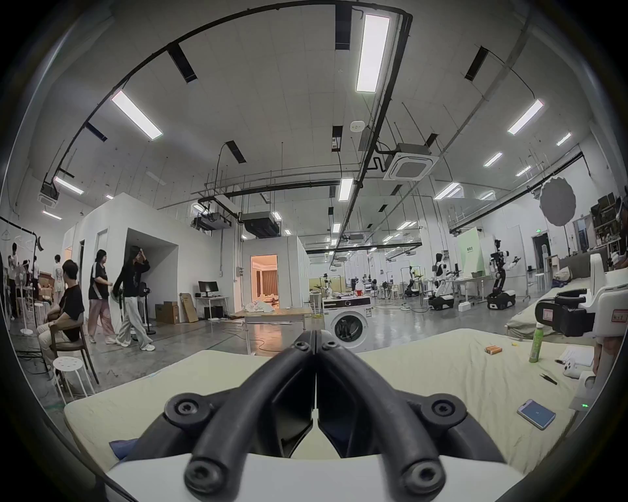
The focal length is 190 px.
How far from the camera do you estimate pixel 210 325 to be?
4450 mm

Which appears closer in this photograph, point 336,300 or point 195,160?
point 336,300

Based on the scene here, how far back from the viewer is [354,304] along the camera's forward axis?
2178 millimetres

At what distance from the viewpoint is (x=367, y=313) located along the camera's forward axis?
215.4 cm

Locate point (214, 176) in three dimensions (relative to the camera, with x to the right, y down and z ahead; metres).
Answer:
(-3.970, -2.957, 6.293)

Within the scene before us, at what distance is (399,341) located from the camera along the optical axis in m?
2.675

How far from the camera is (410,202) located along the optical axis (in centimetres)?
790.0

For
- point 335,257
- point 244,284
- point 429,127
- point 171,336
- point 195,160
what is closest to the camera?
point 171,336

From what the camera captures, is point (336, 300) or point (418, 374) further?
point (336, 300)

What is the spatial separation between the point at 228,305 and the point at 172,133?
6.192m

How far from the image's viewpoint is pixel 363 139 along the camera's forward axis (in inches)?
200.30

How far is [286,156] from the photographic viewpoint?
585.9 cm

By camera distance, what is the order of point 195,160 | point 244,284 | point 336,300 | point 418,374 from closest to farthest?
point 418,374 → point 336,300 → point 195,160 → point 244,284

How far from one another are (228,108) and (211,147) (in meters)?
1.715

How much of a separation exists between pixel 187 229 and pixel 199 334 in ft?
11.533

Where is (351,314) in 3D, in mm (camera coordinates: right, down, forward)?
(454, 767, 2152)

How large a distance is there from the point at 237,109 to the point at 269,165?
8.744 ft

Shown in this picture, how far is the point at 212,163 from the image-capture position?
5558 millimetres

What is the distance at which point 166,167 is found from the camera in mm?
5028

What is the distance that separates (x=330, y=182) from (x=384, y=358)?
472.4 cm

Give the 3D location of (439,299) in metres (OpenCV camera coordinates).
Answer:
(3.372, 1.298, 4.161)

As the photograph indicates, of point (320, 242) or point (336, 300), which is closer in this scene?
point (336, 300)

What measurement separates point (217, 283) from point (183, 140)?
5.247 m
